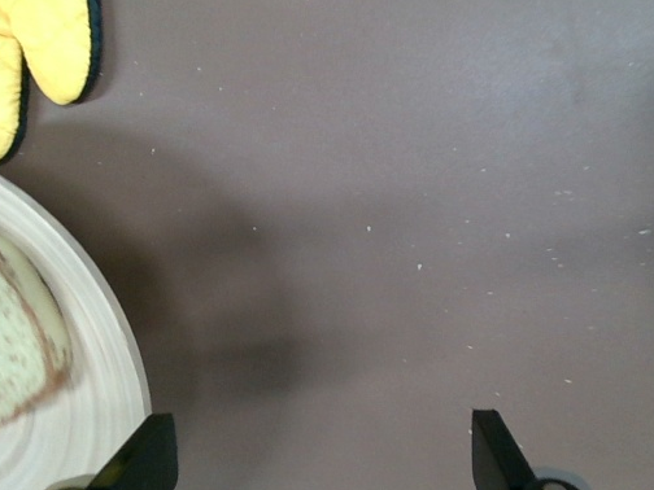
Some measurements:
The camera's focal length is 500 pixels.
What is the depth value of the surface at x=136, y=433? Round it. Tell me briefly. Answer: Looks like 5 inches.
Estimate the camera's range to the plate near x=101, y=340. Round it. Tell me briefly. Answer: 12 inches, roughly.
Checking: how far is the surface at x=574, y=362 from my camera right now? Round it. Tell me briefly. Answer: Estimated at 13 inches.
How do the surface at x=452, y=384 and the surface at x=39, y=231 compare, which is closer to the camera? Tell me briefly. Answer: Should be the surface at x=39, y=231.
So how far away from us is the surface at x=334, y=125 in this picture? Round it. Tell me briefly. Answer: Estimated at 13 inches.
